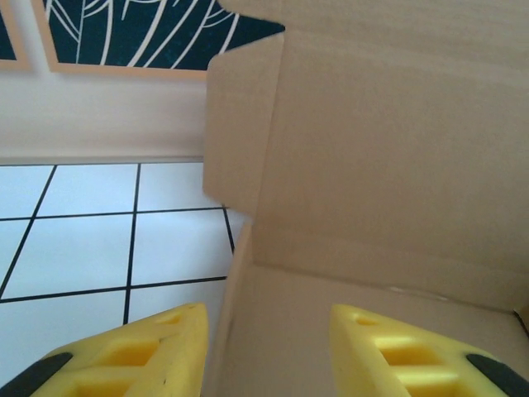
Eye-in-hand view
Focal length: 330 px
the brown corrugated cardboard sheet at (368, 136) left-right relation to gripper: right
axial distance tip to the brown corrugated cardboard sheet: 16.2 cm
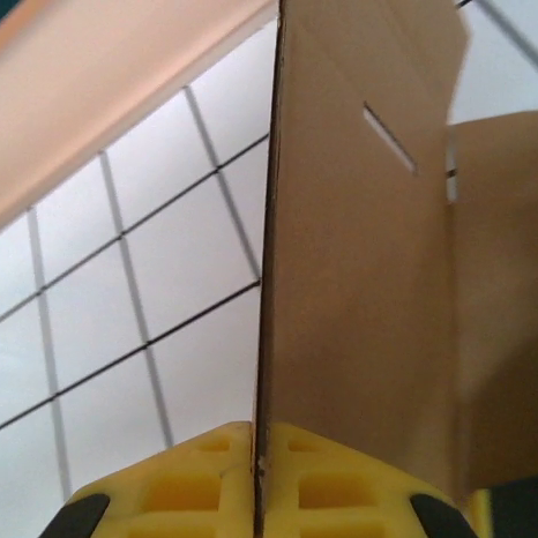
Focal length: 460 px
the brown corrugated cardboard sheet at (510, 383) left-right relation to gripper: right
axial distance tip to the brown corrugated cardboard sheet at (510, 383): 9.8 cm
